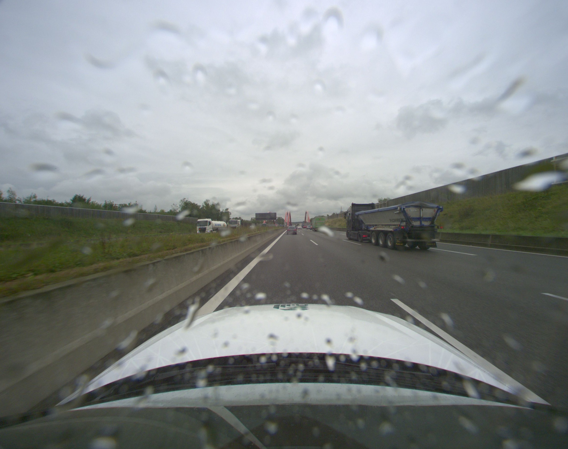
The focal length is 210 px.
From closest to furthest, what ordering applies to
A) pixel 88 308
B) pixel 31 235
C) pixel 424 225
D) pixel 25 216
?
pixel 88 308, pixel 424 225, pixel 31 235, pixel 25 216

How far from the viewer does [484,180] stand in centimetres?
2508

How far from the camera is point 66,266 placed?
12.5 ft

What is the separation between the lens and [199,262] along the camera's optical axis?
551 cm

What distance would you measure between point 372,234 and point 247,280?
13.5 m

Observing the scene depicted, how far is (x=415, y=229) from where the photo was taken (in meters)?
11.5

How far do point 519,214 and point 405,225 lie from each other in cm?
1266

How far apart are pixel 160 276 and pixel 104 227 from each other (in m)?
38.4

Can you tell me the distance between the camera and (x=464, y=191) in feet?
91.8

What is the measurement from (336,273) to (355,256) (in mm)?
4047

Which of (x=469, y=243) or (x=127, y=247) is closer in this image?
(x=127, y=247)

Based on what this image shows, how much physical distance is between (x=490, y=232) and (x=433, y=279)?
14300 millimetres

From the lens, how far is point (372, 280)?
5772mm

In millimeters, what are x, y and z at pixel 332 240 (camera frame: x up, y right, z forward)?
(-1734, 4545, 21489)

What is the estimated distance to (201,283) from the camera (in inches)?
201

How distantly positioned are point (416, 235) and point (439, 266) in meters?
4.30

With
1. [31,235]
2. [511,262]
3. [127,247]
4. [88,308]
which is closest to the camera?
[88,308]

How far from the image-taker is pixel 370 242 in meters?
17.9

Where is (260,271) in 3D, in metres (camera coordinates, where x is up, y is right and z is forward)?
(-1.59, -0.94, 7.15)

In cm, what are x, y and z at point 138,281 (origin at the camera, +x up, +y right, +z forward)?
(-89, -232, 330)

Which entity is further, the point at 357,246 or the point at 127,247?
the point at 357,246

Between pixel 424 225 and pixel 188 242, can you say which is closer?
pixel 188 242

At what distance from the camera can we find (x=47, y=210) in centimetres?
2798
